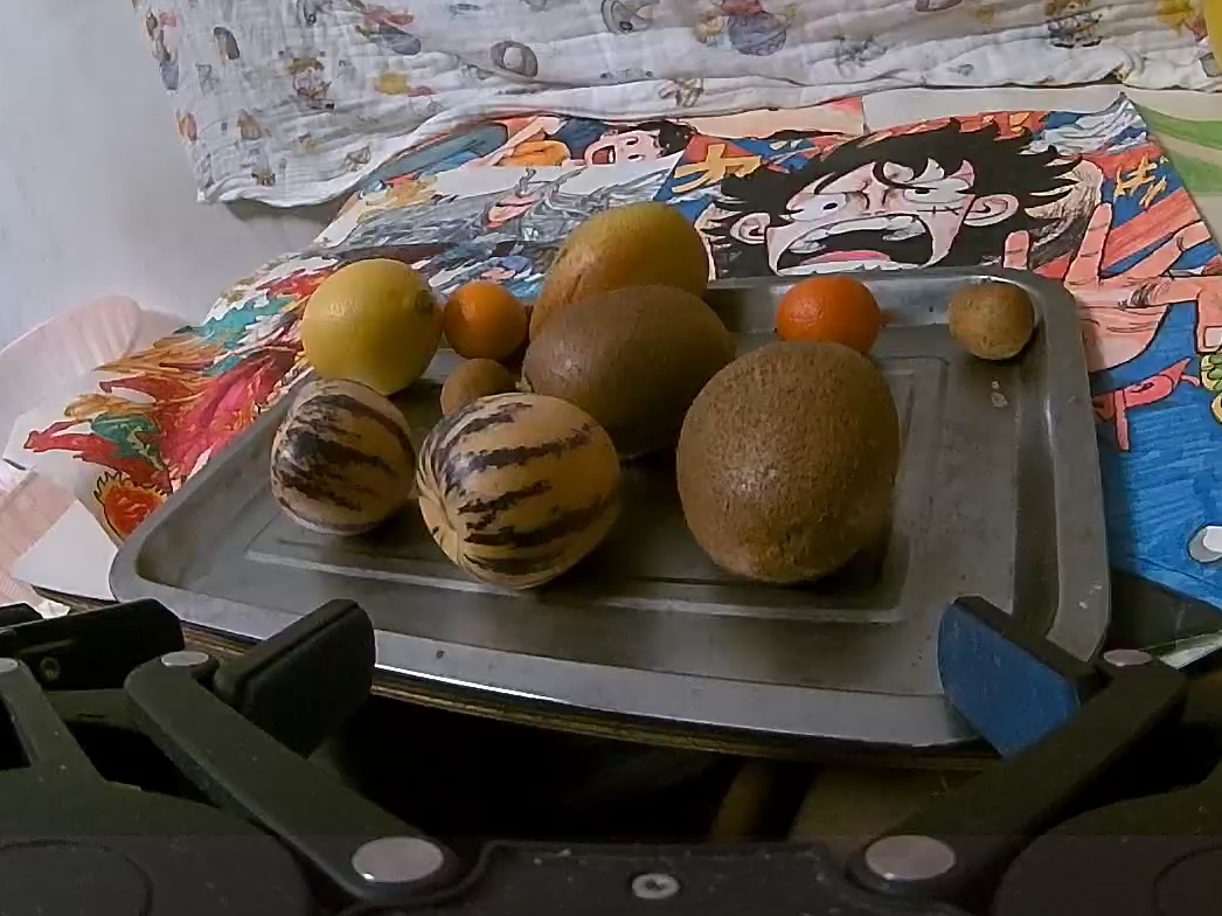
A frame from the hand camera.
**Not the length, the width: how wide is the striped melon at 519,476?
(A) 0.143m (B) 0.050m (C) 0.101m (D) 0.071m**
(B) 0.050m

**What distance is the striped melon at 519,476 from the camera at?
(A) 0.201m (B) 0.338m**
(A) 0.201m

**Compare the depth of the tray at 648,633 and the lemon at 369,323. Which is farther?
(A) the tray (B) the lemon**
(B) the lemon

